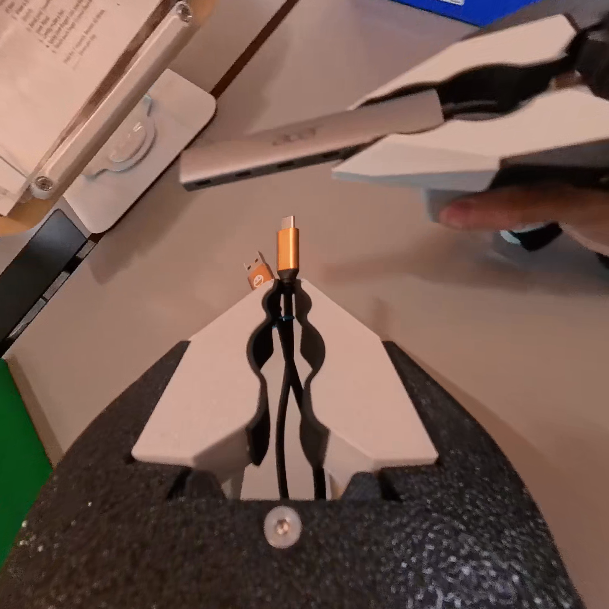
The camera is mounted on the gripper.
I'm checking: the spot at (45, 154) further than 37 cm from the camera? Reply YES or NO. NO.
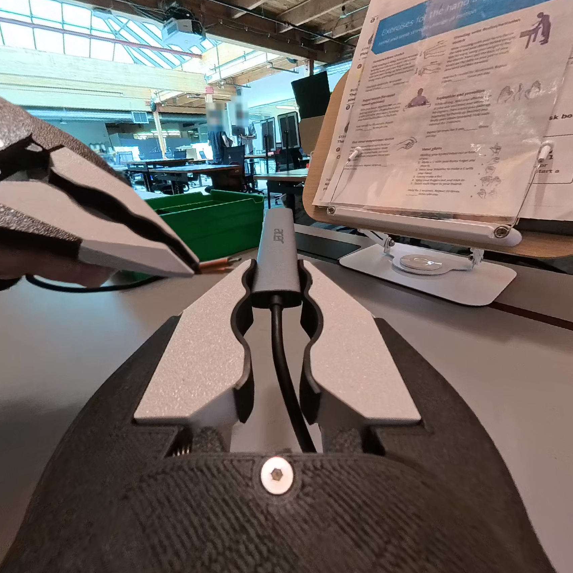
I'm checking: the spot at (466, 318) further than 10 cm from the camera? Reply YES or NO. YES.
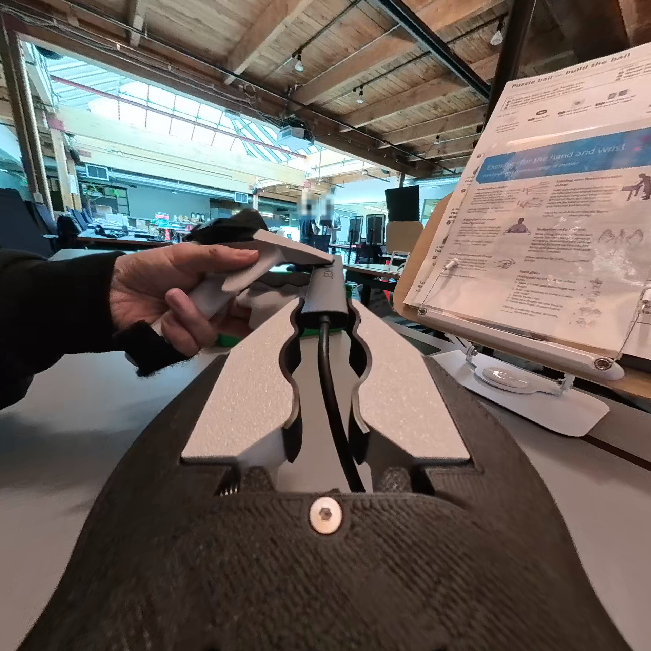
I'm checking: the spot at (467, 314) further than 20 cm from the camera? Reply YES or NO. YES.
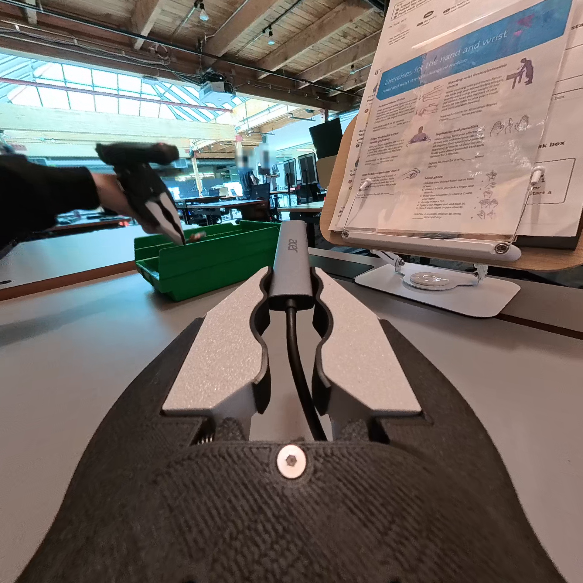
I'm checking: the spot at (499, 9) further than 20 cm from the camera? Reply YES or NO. YES.
